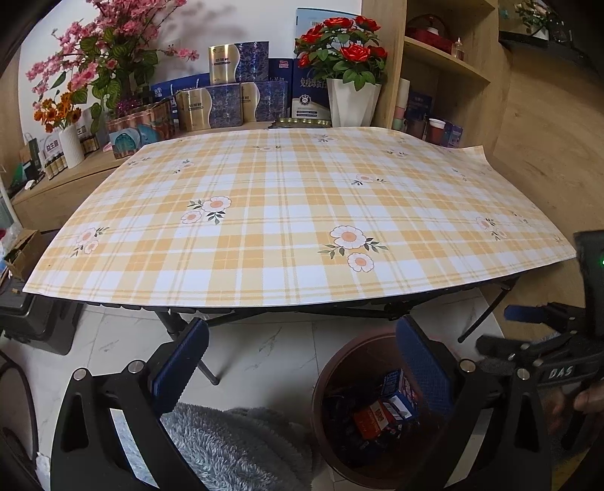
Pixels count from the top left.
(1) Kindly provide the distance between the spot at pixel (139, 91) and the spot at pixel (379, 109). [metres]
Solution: About 0.952 m.
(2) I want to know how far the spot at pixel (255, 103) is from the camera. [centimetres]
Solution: About 71.8 cm.
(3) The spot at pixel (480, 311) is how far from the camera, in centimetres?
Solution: About 72.3 cm.
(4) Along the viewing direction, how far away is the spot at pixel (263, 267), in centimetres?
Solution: About 21.2 cm.
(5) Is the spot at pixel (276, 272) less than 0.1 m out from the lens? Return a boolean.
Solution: False
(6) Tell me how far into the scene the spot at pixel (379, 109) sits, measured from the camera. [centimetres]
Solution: About 62.9 cm.
